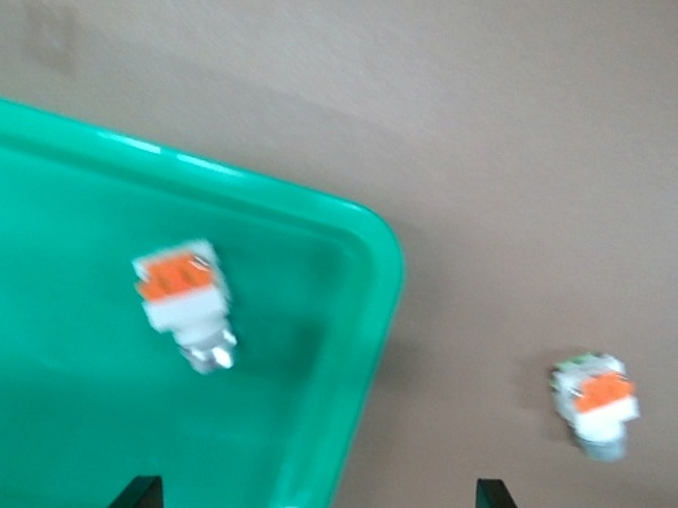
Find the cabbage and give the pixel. can't see any cabbage
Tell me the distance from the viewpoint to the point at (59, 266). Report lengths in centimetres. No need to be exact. 28 centimeters
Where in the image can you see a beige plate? not in the image
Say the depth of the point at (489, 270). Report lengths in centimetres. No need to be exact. 30 centimeters
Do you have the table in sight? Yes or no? yes
